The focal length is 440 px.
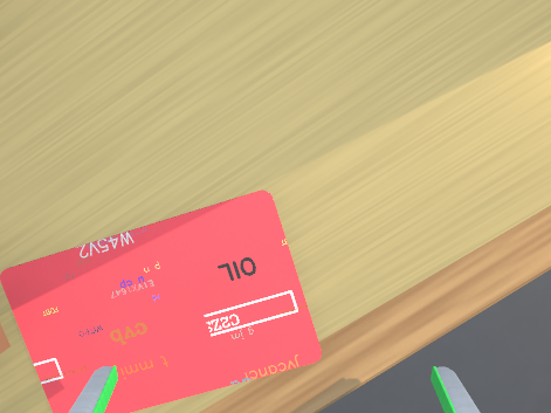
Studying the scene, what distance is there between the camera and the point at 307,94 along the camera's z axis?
12.0 centimetres

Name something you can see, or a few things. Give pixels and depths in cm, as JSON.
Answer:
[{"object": "card", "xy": [166, 308], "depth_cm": 13.1}]

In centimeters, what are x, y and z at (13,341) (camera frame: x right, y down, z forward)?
(-8.1, 4.1, 13.6)

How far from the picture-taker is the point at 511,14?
11.4 centimetres

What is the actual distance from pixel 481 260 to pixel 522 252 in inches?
0.46

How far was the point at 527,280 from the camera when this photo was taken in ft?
0.421

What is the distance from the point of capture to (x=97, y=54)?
0.120m

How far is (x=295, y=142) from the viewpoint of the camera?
0.122m

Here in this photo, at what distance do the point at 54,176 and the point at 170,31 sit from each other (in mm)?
54

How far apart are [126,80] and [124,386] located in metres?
0.092

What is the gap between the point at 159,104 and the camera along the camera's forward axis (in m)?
0.122

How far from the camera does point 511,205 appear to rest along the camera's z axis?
123 mm

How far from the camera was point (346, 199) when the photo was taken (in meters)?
0.124

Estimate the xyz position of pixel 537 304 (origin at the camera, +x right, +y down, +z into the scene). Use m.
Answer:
(0.522, 0.194, 0.885)
